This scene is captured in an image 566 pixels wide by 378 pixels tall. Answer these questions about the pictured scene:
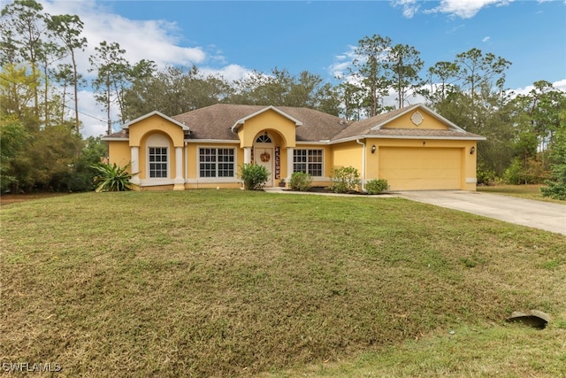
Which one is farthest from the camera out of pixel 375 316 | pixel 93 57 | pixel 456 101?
pixel 93 57

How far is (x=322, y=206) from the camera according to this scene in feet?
30.8

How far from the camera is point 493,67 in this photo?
31531 millimetres

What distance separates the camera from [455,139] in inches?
637

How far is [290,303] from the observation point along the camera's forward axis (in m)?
4.37

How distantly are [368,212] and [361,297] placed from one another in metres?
4.42

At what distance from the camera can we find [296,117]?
21062 mm

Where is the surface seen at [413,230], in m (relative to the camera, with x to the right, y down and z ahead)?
(2.89, 0.92, 7.13)

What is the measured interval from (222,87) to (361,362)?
34.0 meters

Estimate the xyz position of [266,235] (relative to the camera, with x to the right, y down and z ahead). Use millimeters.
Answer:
(-326, 915, 6406)

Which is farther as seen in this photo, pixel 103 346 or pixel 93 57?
pixel 93 57

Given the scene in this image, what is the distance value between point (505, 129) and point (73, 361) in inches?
1201

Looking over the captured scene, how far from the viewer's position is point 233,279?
4.75 m

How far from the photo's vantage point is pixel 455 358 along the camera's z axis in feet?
11.3

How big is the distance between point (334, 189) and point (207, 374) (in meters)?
13.5

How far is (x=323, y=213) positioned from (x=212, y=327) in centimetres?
493

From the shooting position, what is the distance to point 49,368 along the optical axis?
10.8 ft

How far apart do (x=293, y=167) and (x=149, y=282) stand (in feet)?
45.4

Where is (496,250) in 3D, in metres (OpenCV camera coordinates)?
(4.24, 1.21, 6.39)

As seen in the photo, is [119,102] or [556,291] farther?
[119,102]

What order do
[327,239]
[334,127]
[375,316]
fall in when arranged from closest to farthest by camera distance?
[375,316]
[327,239]
[334,127]

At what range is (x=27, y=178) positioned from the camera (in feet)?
55.7

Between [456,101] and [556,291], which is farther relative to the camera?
[456,101]
